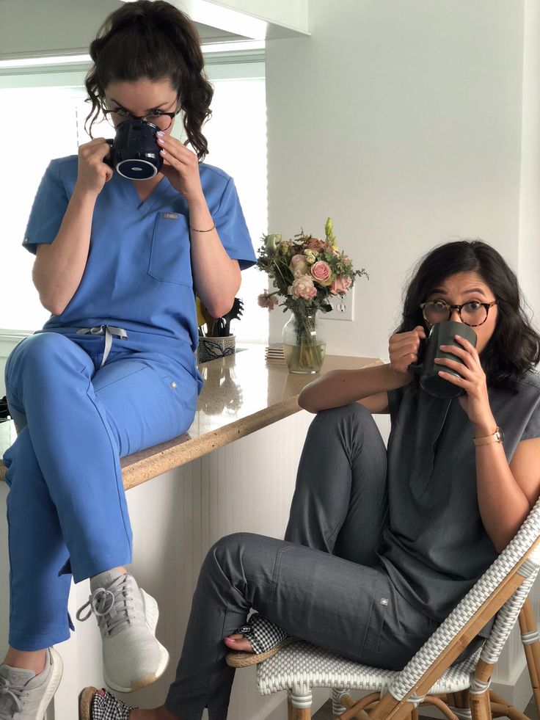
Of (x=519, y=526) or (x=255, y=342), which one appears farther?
(x=255, y=342)

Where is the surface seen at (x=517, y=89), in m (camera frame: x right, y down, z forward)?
(0.61, -0.66, 2.12)

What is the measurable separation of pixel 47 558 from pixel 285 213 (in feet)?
4.93

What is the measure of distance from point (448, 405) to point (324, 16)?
1.28 meters

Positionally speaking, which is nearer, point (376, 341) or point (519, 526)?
point (519, 526)

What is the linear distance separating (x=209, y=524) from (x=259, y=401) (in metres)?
0.29

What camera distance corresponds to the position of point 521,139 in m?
2.14

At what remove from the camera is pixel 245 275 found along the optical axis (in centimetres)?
317

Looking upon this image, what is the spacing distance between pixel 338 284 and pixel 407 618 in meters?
1.02

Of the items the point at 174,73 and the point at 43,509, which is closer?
the point at 43,509

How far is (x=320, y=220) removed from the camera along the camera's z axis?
7.95ft

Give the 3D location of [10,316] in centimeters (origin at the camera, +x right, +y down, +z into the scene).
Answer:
(-119, -20, 399)

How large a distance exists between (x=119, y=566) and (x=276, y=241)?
4.24 ft

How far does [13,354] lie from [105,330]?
216 mm

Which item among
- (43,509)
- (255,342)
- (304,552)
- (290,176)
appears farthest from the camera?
(255,342)

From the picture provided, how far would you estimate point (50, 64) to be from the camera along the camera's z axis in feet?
11.0

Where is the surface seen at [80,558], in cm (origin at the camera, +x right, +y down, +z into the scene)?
(-24, 25, 111)

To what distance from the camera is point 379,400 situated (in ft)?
5.32

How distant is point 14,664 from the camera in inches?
46.5

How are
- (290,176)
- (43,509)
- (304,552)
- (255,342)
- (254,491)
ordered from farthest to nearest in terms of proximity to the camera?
(255,342) > (290,176) > (254,491) > (304,552) > (43,509)

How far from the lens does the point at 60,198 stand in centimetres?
156

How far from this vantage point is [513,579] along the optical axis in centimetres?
128

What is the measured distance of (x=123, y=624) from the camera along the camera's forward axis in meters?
1.16
